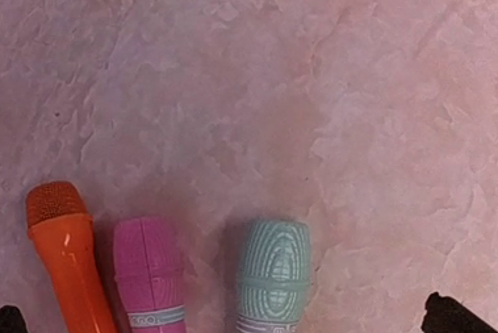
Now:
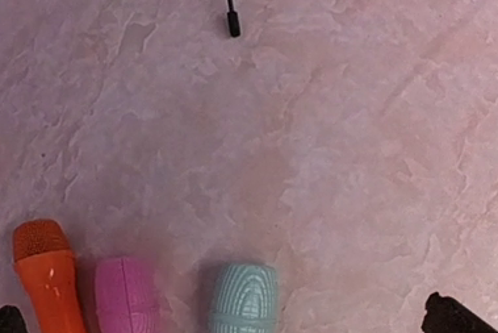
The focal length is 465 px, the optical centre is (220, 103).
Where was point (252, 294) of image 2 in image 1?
[283, 253]
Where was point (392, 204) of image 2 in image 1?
[431, 152]
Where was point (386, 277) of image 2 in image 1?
[427, 232]
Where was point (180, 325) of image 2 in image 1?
[206, 290]
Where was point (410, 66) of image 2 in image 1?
[444, 4]
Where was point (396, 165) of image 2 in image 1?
[434, 109]
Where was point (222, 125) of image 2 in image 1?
[246, 72]
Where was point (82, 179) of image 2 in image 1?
[98, 137]
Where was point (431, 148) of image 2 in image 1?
[471, 90]
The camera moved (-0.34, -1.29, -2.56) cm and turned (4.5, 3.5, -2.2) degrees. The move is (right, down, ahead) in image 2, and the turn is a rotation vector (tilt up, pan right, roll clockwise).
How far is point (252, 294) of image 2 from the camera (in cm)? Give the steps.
Match in image 1: (283, 253)
Lens distortion: too large to triangulate
Depth by eye ≈ 27.6 cm
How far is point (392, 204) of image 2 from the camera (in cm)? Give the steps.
Match in image 1: (431, 152)
Lens distortion: too large to triangulate
Depth by eye ≈ 31.7 cm
